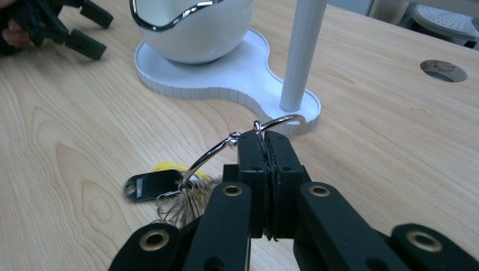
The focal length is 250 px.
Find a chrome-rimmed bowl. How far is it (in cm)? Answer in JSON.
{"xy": [194, 25], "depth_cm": 22.4}
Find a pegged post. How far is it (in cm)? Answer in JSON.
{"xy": [302, 53], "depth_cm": 19.0}
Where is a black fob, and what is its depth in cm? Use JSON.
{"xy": [147, 184], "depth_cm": 18.8}
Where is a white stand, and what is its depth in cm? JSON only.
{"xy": [226, 76], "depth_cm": 27.0}
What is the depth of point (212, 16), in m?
0.224
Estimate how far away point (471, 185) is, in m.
0.191
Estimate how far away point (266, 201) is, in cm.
8.3
